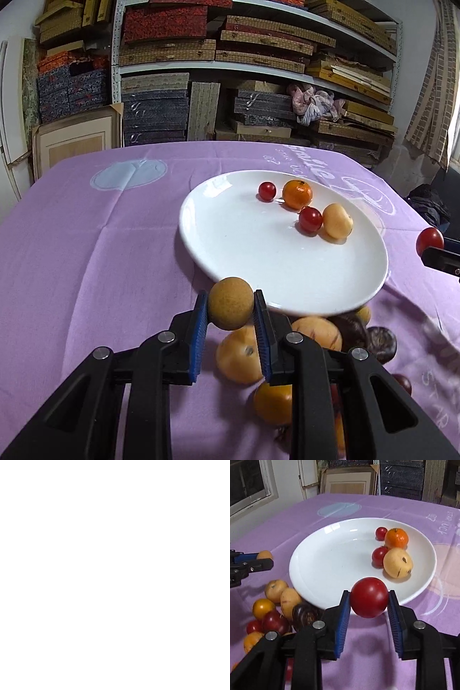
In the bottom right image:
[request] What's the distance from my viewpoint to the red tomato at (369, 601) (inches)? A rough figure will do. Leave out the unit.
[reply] 4
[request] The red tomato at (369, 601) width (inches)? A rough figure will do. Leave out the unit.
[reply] 1
